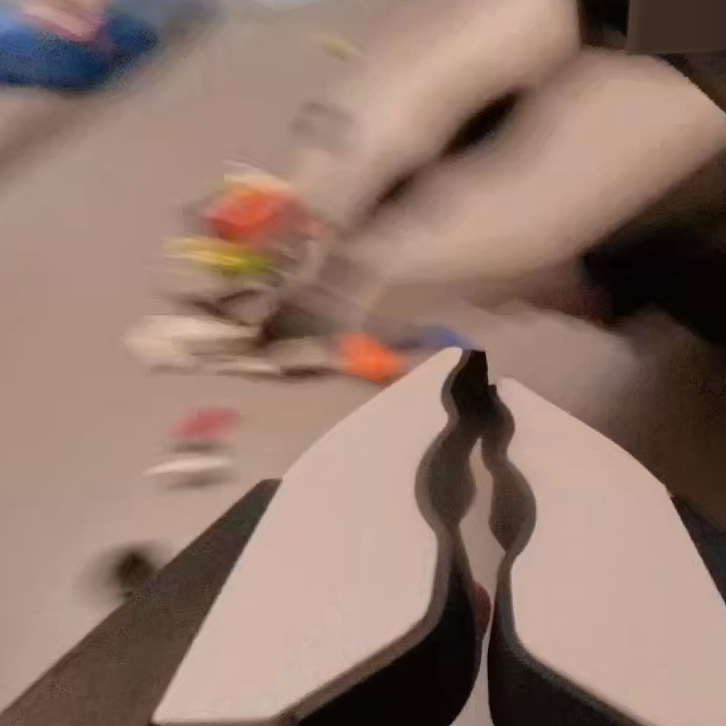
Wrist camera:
Depth check: is the point at (98, 300) in front of the point at (725, 245) from the camera's point of view? (yes/no) Answer: No
Which of the point at (680, 480) and the point at (176, 454) is the camera farther from? Answer: The point at (176, 454) is deeper.
Straight-line distance, the point at (725, 245) to the point at (680, 480)? [inches] Answer: Close to 3.0 inches.
How far back from the lens is the point at (379, 670)? [inches] Answer: Depth: 2.6 inches.
Along the viewing direction, how far away is the point at (183, 705)? [inches] Answer: That's 2.6 inches.
The point at (58, 680) is how far from the camera? [inches] Answer: 2.8 inches.
